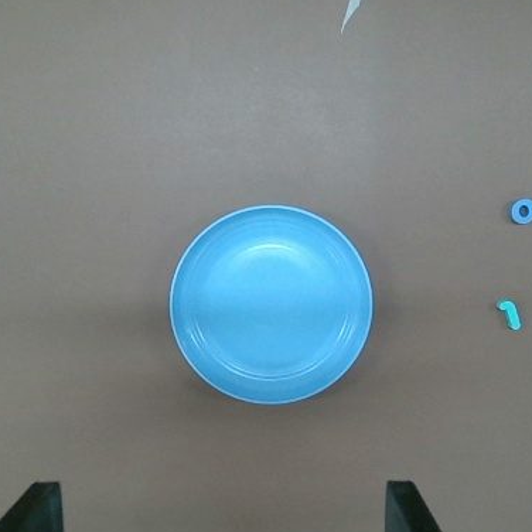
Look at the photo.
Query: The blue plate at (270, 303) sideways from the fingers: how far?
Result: 0.020 m to the right
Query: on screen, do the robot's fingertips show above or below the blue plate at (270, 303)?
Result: Below
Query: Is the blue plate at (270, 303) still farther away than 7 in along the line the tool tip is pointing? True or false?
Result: True
